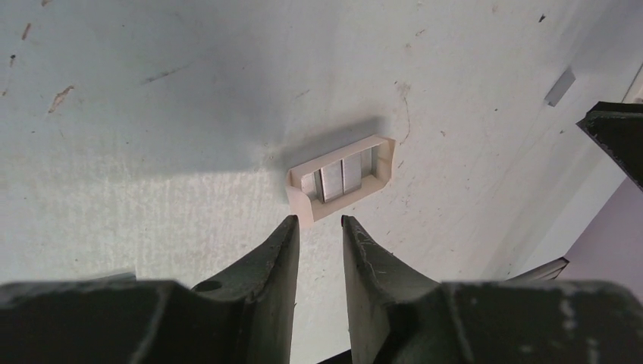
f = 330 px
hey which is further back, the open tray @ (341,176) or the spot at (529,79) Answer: the spot at (529,79)
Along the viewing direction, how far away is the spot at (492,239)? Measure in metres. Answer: 0.381 m
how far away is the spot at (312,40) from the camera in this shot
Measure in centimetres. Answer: 13.8 cm
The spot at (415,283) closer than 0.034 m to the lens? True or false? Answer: false
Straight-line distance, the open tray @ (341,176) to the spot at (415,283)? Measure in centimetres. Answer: 11.0 cm
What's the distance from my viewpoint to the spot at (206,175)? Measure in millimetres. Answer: 146 mm
